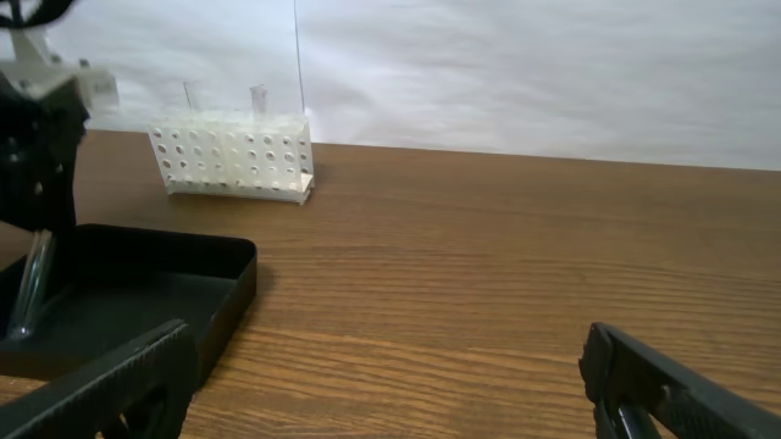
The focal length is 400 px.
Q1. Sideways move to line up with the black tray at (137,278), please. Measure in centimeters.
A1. left 23.2

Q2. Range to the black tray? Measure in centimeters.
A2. 36.0

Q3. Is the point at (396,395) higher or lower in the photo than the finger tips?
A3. lower

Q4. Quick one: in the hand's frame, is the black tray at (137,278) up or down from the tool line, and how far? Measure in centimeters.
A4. down 14.1

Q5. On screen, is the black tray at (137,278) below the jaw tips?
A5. no

